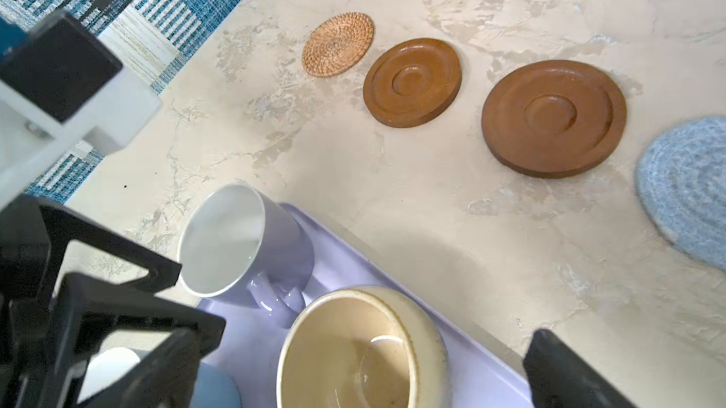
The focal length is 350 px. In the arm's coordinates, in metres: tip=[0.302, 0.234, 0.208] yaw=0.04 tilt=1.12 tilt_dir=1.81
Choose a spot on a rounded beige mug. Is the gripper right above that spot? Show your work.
Rounded beige mug: pixel (355, 385)
Going straight down, the gripper lands at: (447, 383)
Gap right in the image ~ -0.076 m
Gap up in the image ~ 0.003 m
Image right, in the arm's axes = (cos(yaw), sin(yaw)) = (cos(0.04), sin(0.04)) = (0.999, 0.040)
Image up, in the arm's axes = (-sin(yaw), cos(yaw)) = (-0.040, 0.999)
Move = gap right * image right + gap up * image up = -0.076 * (0.999, 0.040) + 0.003 * (-0.040, 0.999) = (-0.076, 0.000) m
New position = tip + move = (0.302, 0.234) + (-0.076, 0.000) = (0.226, 0.234) m
Length of the move = sqrt((-0.076)**2 + 0.000**2) = 0.076 m
Lined up (within 0.02 m)? 0.076 >= 0.02, so no
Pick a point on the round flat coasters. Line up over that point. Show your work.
Round flat coasters: pixel (553, 116)
Going straight down, the gripper lands at: (447, 383)
Gap right in the image ~ 0.110 m
Gap up in the image ~ 0.184 m
Image right, in the arm's axes = (cos(yaw), sin(yaw)) = (cos(0.04), sin(0.04)) = (0.999, 0.040)
Image up, in the arm's axes = (-sin(yaw), cos(yaw)) = (-0.040, 0.999)
Move = gap right * image right + gap up * image up = 0.110 * (0.999, 0.040) + 0.184 * (-0.040, 0.999) = (0.103, 0.188) m
New position = tip + move = (0.302, 0.234) + (0.103, 0.188) = (0.405, 0.422) m
Length of the move = sqrt(0.103**2 + 0.188**2) = 0.214 m
Already lined up (within 0.02 m)? 0.214 >= 0.02, so no
